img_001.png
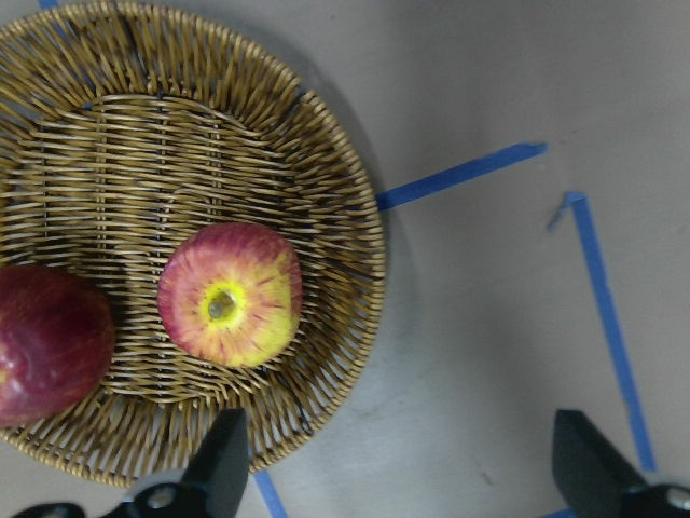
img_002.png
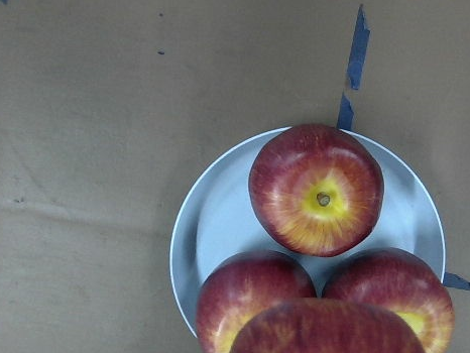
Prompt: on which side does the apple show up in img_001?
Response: left

